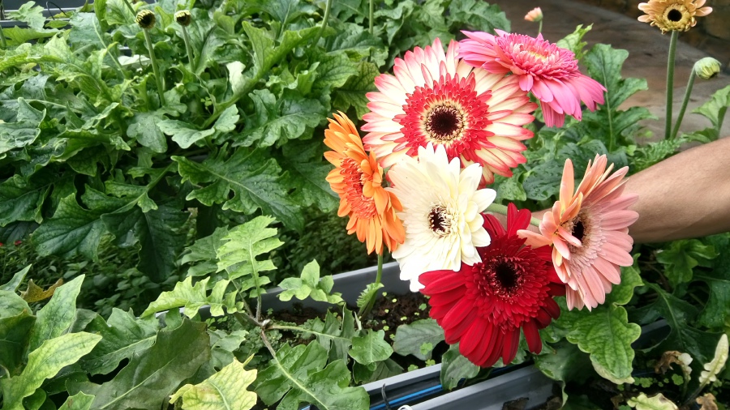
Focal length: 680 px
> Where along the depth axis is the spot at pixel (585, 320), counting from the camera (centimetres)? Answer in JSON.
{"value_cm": 56.9}
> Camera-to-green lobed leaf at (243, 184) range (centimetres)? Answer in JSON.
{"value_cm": 71.4}
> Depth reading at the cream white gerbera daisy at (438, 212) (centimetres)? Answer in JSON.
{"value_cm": 42.1}
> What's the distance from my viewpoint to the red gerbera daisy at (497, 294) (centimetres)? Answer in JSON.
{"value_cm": 42.4}
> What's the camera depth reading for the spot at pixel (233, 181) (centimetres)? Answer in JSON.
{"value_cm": 71.8}
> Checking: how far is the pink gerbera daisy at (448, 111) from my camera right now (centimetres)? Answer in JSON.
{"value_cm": 43.0}
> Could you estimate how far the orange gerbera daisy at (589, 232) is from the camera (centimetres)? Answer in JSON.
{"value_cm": 41.9}
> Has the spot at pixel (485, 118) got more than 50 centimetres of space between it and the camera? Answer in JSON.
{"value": false}
